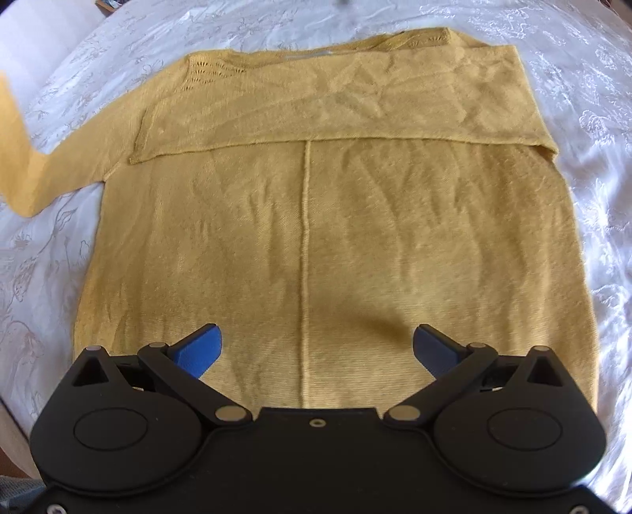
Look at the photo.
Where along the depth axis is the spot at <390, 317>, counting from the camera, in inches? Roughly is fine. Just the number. 6
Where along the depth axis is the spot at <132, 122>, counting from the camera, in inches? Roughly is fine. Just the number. 10
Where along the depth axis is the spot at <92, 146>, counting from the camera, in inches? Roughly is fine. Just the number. 10
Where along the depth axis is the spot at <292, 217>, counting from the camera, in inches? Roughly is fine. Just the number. 7
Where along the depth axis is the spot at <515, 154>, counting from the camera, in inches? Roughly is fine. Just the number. 7
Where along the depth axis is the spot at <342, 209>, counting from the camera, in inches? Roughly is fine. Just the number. 7
